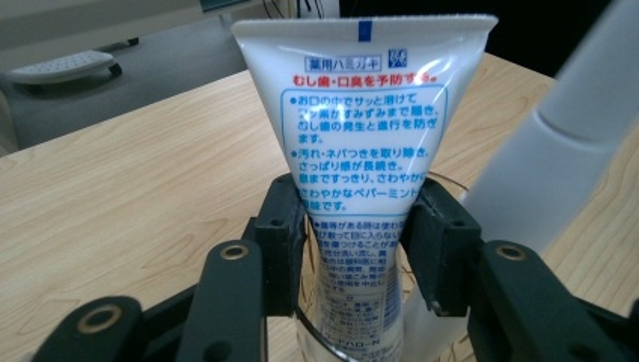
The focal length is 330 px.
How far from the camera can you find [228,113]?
1.079 ft

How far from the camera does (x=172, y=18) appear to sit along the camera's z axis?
43.79 inches

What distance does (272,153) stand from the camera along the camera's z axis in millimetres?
287

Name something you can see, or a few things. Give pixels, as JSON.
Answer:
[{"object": "toothpaste tube", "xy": [365, 113]}]

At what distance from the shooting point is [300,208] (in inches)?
3.42

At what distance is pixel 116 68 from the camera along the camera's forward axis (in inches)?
56.74

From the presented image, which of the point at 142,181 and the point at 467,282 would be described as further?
the point at 142,181

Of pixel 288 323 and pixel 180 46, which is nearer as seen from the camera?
pixel 288 323

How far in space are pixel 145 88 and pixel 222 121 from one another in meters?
1.289

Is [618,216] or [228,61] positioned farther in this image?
[228,61]

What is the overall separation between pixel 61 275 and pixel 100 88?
147.9 cm

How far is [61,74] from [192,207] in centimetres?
148.7

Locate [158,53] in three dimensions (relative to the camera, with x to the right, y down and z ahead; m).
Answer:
(-0.795, -0.631, 1.607)

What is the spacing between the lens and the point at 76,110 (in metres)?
1.273

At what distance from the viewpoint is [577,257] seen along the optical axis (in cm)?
21.2

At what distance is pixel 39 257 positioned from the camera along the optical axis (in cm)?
21.8

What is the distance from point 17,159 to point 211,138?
167mm

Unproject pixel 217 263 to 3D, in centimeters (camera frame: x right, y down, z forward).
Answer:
(-2.1, 1.7, 6.6)
